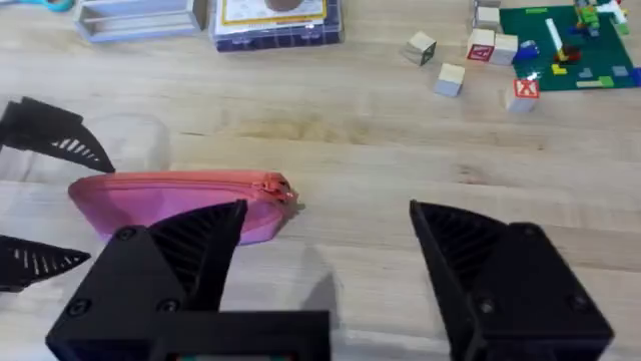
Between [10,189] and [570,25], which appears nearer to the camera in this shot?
[10,189]

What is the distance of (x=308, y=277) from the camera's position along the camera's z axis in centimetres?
41.0

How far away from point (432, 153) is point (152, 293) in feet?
1.343

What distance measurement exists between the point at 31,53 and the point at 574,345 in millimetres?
764

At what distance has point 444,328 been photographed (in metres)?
0.380

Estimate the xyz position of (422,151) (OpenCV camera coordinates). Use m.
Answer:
(0.125, -0.030, 0.471)

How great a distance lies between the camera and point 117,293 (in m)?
0.113

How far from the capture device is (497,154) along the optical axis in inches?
18.25

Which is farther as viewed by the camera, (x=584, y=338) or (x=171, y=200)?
(x=171, y=200)

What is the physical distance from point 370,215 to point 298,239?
0.089 m

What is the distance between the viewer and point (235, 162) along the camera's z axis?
47.8cm

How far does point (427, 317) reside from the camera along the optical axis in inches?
15.20

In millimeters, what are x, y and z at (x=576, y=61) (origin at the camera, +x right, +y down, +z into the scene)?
(350, -158, 510)

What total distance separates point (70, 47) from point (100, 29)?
5.8 centimetres

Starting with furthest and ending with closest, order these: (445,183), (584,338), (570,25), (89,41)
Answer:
(89,41), (570,25), (445,183), (584,338)

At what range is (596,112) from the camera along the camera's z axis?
48.2 centimetres

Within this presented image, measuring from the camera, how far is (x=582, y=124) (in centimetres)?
47.5

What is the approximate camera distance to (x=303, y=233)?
0.432 m

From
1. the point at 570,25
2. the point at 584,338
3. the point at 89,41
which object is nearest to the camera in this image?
the point at 584,338

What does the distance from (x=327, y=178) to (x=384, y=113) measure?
0.124 meters

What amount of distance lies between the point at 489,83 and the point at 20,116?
1.772 feet

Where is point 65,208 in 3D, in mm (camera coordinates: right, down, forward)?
(-328, 42, 463)

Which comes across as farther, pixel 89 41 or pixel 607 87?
pixel 89 41
